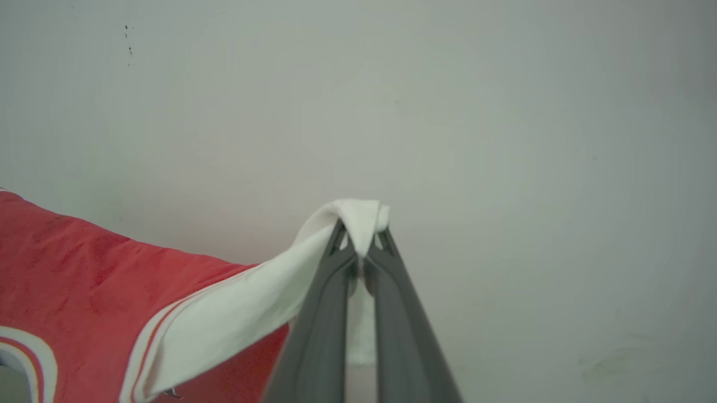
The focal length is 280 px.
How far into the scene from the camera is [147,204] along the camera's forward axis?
389 millimetres

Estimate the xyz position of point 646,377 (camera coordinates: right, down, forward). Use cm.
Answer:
(42.3, 26.2, 36.4)

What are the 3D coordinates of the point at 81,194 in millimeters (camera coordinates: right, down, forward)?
(-424, -6, 402)

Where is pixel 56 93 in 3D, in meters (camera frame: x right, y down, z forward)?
(-0.426, -0.150, 0.361)

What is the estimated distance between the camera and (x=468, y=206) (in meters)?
0.331

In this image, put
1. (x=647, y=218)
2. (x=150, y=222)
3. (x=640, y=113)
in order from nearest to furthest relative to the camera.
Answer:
(x=640, y=113) < (x=647, y=218) < (x=150, y=222)

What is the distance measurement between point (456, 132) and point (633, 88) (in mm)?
171

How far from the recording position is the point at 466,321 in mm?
375

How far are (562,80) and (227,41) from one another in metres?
0.371

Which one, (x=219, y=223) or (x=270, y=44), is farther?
(x=219, y=223)

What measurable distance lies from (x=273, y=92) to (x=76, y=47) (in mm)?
284

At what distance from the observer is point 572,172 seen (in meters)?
0.304

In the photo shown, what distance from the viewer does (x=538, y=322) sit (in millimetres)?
361

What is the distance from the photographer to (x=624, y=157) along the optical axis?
0.290 metres

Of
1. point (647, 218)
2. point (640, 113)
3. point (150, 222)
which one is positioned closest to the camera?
point (640, 113)

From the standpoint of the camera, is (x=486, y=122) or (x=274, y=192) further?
(x=274, y=192)

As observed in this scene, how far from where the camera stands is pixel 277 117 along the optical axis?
0.331m

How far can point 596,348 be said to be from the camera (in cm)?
36.0

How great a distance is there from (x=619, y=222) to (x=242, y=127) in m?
0.473

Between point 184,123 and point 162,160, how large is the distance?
6.4cm

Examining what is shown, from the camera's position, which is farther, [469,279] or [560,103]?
[469,279]

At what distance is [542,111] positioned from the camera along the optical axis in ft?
0.951

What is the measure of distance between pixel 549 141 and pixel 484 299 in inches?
8.39
